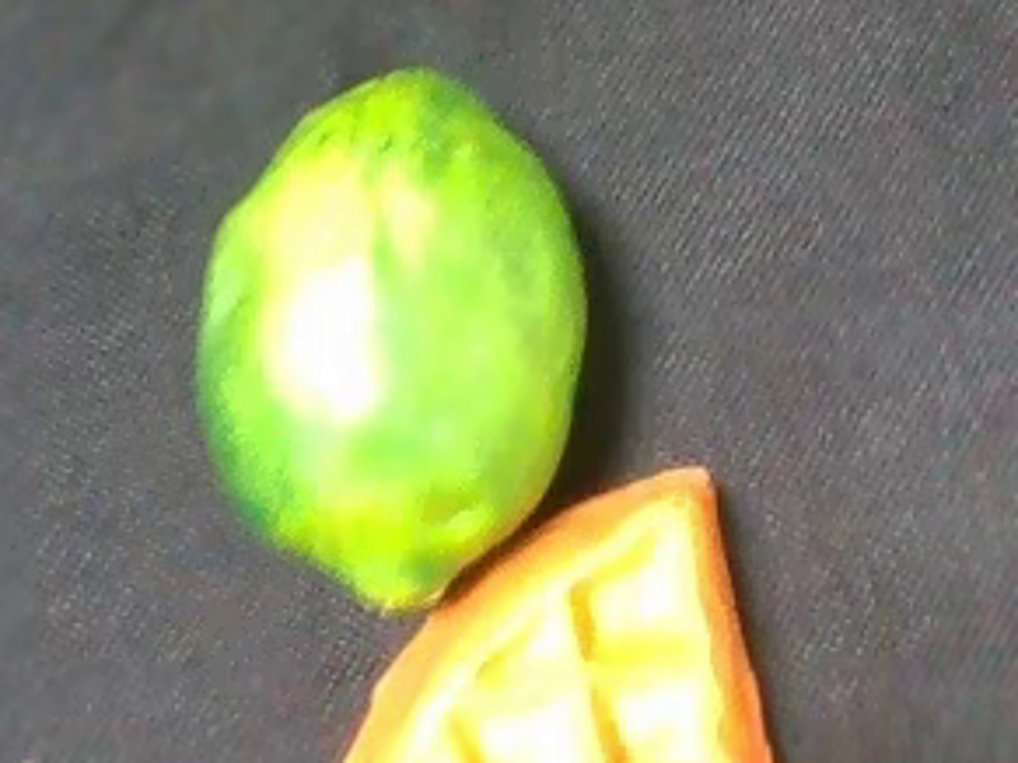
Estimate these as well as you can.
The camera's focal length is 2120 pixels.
Question: Does the lime near (393, 337) measure wider than 5 inches across? Answer yes or no.
Answer: no

Question: What's the camera's distance to the lime near (393, 337)? Round it.
Answer: around 13 inches

